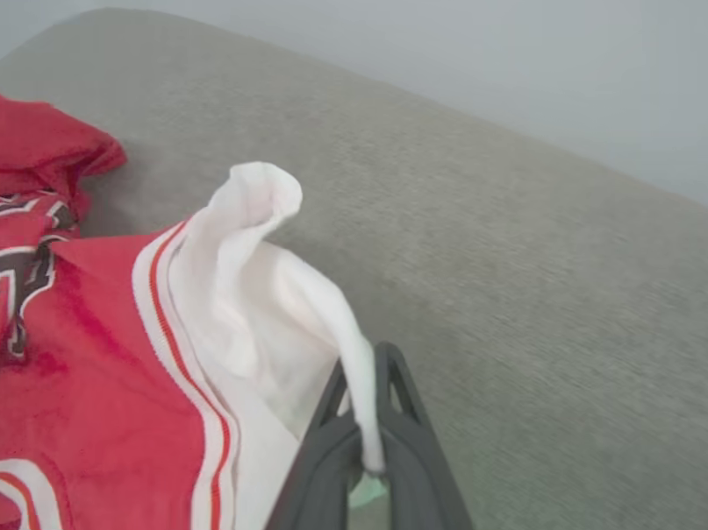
viewer distance to the surface at <194, 132> (metres): 0.339
closer: the surface at <227, 137> or the surface at <507, 287>: surface at <507, 287>
depth excess of the surface at <556, 72> over the surface at <56, 357> (metres): 0.158
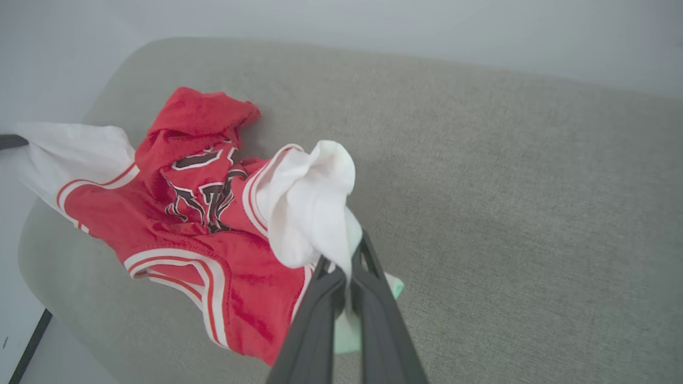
viewer distance to the surface at <251, 44> (metres): 0.406
closer: the surface at <634, 265> or the surface at <580, 143>: surface at <634, 265>
depth excess of the surface at <83, 236> over the surface at <235, 296> (metres): 0.181
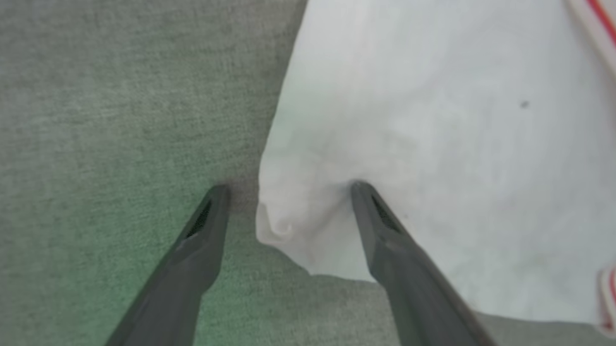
viewer distance to the surface at <400, 65> (metres): 0.089
closer: the surface at <144, 250> or the surface at <510, 305>: surface at <144, 250>
